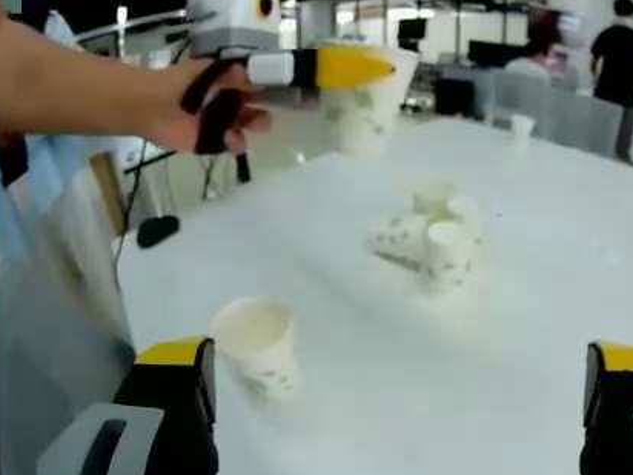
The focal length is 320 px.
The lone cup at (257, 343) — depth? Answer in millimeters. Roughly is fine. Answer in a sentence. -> Seen from the camera, the lone cup at (257, 343) lies at a depth of 268 mm.
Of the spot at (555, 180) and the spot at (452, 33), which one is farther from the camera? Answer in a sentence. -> Of the pair the spot at (452, 33) and the spot at (555, 180), the one farther out is the spot at (452, 33).
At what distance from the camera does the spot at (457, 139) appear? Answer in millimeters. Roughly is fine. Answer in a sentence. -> The spot at (457, 139) has a depth from the camera of 910 mm.
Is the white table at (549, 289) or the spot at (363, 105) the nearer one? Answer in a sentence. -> Between the white table at (549, 289) and the spot at (363, 105), the one that comes first in depth is the spot at (363, 105).
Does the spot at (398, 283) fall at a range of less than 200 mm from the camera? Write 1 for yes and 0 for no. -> 0
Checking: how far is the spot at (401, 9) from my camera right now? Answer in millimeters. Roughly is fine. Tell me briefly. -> The depth of the spot at (401, 9) is 4964 mm.
